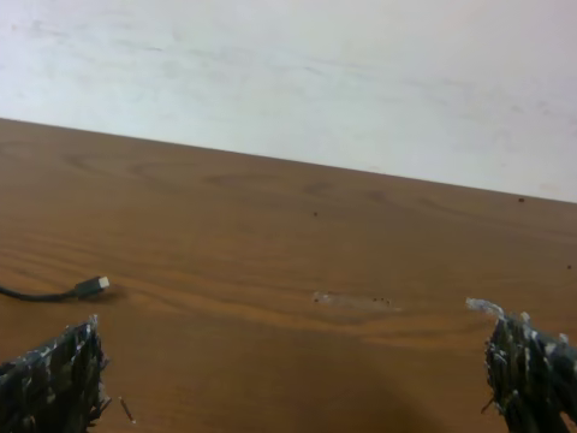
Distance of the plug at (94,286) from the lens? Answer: Approximately 31.6 centimetres.
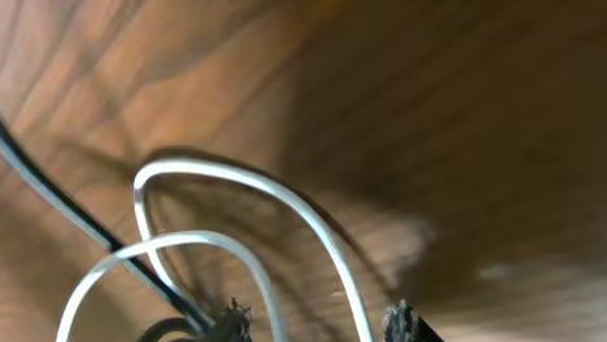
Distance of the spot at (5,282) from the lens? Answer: Approximately 28.6 centimetres.
